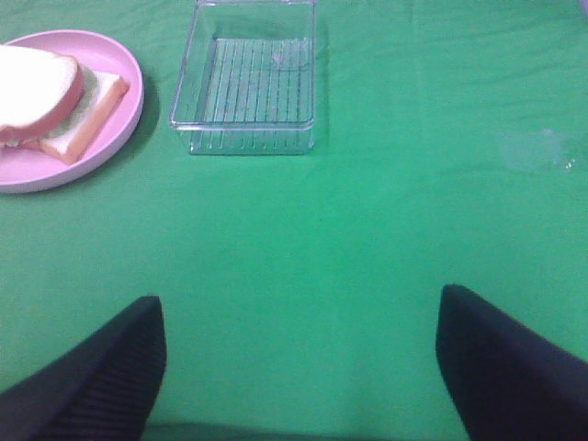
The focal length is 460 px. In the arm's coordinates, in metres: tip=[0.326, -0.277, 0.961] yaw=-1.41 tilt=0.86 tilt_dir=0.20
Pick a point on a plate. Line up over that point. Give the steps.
Plate: pixel (28, 170)
Where the gripper would land: (302, 403)
Offset right in the image ≈ -0.256 m
Offset up in the image ≈ 0.209 m
Image right, in the arm's axes = (cos(yaw), sin(yaw)) = (cos(-1.41), sin(-1.41)) = (0.160, -0.987)
Image up, in the arm's axes = (-sin(yaw), cos(yaw)) = (0.987, 0.160)
Move = offset right · image right + offset up · image up = -0.256 · (0.160, -0.987) + 0.209 · (0.987, 0.160) = (0.165, 0.286) m
New position = tip + move = (0.326, -0.277) + (0.165, 0.286) = (0.491, 0.009) m
Length of the move = √(0.165² + 0.286²) = 0.330 m
Lined up to begin with (within 0.02 m)? 0.330 ≥ 0.02, so no
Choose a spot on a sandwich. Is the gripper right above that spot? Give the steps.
Sandwich: pixel (58, 101)
Where the gripper would land: (302, 403)
Offset right in the image ≈ -0.219 m
Offset up in the image ≈ 0.256 m
Image right, in the arm's axes = (cos(yaw), sin(yaw)) = (cos(-1.41), sin(-1.41)) = (0.160, -0.987)
Image up, in the arm's axes = (-sin(yaw), cos(yaw)) = (0.987, 0.160)
Move = offset right · image right + offset up · image up = -0.219 · (0.160, -0.987) + 0.256 · (0.987, 0.160) = (0.218, 0.257) m
New position = tip + move = (0.326, -0.277) + (0.218, 0.257) = (0.544, -0.020) m
Length of the move = √(0.218² + 0.257²) = 0.337 m
Lined up (within 0.02 m)? 0.337 ≥ 0.02, so no
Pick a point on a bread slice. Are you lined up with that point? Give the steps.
Bread slice: pixel (41, 82)
Where the gripper would land: (302, 403)
Offset right in the image ≈ -0.240 m
Offset up in the image ≈ 0.280 m
Image right, in the arm's axes = (cos(yaw), sin(yaw)) = (cos(-1.41), sin(-1.41)) = (0.160, -0.987)
Image up, in the arm's axes = (-sin(yaw), cos(yaw)) = (0.987, 0.160)
Move = offset right · image right + offset up · image up = -0.240 · (0.160, -0.987) + 0.280 · (0.987, 0.160) = (0.238, 0.282) m
New position = tip + move = (0.326, -0.277) + (0.238, 0.282) = (0.564, 0.005) m
Length of the move = √(0.238² + 0.282²) = 0.369 m
Lined up (within 0.02 m)? 0.369 ≥ 0.02, so no
